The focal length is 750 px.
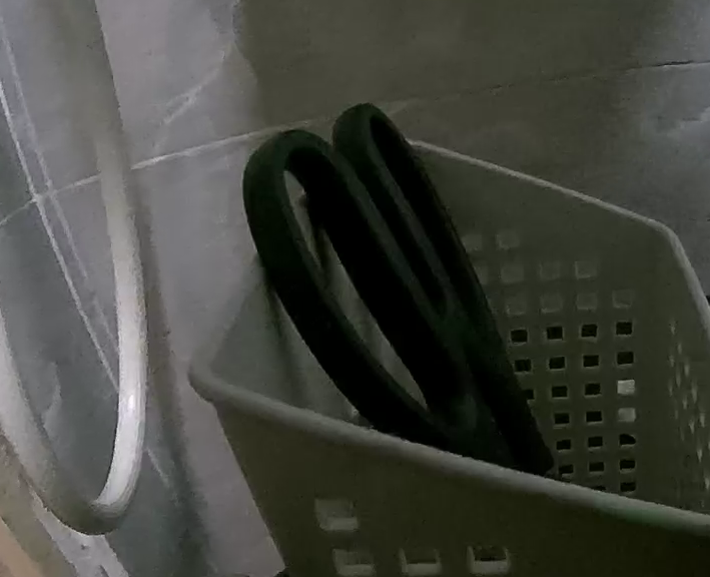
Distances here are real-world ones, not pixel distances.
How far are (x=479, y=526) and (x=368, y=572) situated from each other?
19 mm

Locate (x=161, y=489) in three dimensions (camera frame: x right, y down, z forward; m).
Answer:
(-0.161, 0.156, 0.578)

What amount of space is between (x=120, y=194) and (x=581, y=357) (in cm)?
31.2

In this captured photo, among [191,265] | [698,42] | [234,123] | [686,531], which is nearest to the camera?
[686,531]

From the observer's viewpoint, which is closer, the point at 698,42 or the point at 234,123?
the point at 698,42

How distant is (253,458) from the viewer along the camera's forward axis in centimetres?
9.8

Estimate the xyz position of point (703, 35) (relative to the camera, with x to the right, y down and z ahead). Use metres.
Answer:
(0.174, -0.137, 0.345)

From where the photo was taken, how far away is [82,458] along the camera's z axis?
50.0 centimetres

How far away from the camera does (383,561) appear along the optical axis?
0.328 feet

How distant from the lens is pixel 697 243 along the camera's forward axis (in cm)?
39.6

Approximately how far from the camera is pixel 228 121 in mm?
432

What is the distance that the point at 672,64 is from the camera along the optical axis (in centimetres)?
35.7

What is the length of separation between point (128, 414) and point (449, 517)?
1.239 feet

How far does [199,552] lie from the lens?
60.7 centimetres

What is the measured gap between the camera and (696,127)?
36.7 cm

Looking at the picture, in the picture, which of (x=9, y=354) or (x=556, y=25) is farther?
(x=556, y=25)

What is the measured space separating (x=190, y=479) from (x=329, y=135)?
0.993 feet

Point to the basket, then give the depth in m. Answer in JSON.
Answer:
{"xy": [491, 537], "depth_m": 0.093}
